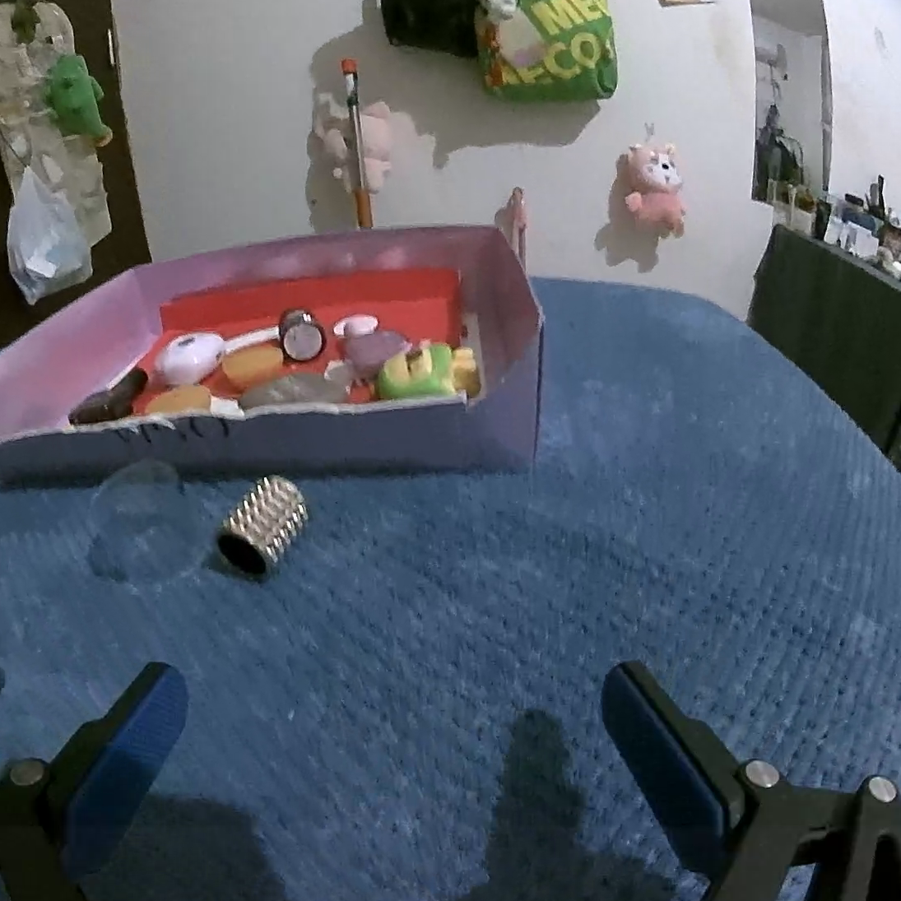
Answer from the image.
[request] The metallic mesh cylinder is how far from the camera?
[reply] 16 centimetres
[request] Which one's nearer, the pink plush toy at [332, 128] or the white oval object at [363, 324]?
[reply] the white oval object
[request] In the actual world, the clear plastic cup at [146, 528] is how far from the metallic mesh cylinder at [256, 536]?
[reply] 7 centimetres
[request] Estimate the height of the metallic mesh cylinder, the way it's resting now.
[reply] 2 centimetres
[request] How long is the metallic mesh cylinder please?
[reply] 4 centimetres
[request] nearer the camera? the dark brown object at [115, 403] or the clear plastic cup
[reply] the clear plastic cup
